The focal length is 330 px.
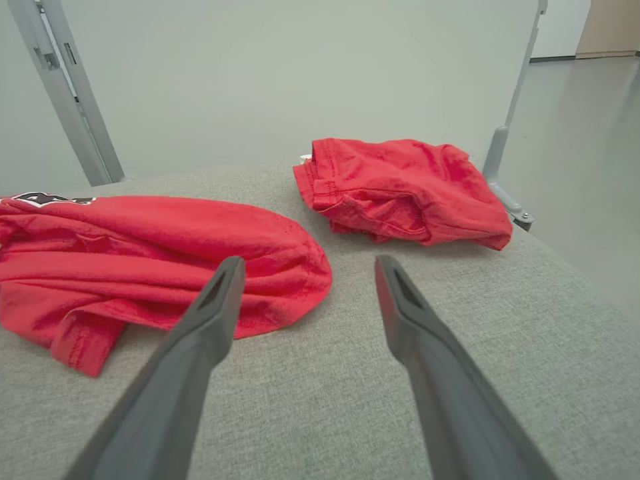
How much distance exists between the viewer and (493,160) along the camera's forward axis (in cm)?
92.2

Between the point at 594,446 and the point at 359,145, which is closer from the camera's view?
the point at 594,446

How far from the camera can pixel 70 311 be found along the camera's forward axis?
181 millimetres

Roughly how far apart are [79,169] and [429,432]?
2.589 ft

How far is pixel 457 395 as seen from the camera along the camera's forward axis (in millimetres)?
66

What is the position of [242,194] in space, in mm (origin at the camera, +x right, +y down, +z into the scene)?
(-83, -49, 347)

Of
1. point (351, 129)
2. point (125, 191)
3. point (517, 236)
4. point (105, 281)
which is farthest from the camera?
point (351, 129)

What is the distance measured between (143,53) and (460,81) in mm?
689

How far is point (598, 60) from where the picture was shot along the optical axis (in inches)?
125.57

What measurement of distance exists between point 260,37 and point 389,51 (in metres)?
0.28

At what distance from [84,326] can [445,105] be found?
2.822 feet

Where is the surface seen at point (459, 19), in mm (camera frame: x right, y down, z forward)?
(297, -469, 703)

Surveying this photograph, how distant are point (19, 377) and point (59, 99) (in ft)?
1.97

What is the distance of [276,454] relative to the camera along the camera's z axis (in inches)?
6.08

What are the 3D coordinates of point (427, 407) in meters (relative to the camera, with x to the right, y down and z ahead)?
(0.022, 0.035, 0.070)

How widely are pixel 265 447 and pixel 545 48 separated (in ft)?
12.86

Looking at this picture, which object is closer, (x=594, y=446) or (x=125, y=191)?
(x=594, y=446)

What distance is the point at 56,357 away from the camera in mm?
169

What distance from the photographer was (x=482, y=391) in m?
0.07

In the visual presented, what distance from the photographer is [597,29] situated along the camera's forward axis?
2.97 metres

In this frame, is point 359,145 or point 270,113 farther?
point 270,113

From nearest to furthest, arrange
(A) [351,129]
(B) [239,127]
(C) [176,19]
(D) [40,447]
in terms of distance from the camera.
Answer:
(D) [40,447] < (C) [176,19] < (B) [239,127] < (A) [351,129]

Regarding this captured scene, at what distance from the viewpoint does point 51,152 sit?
59.8cm
